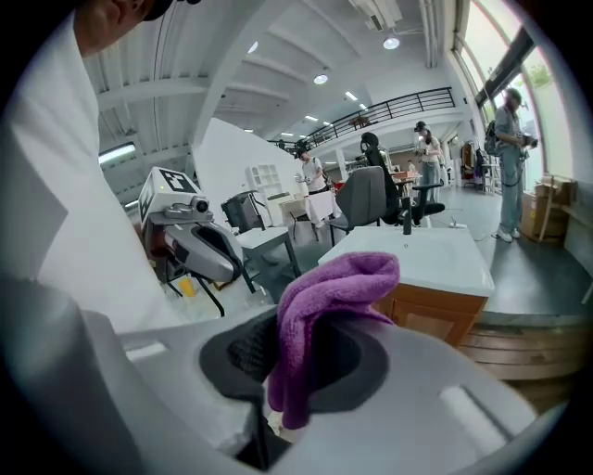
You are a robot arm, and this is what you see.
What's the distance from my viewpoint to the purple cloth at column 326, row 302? Maybe 72mm.
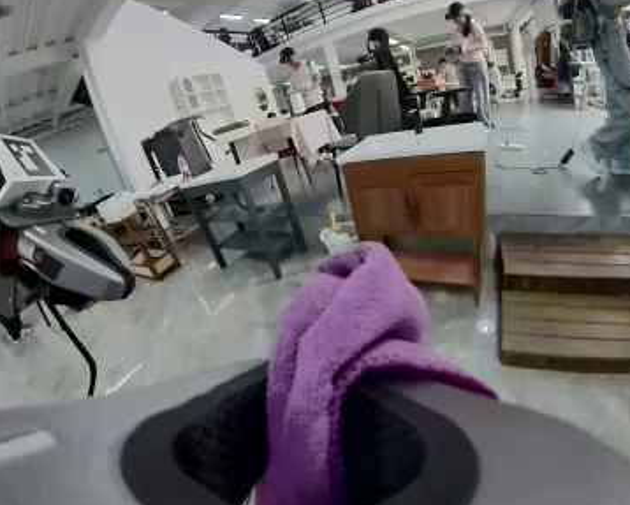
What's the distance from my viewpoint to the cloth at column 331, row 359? Maybe 78mm.
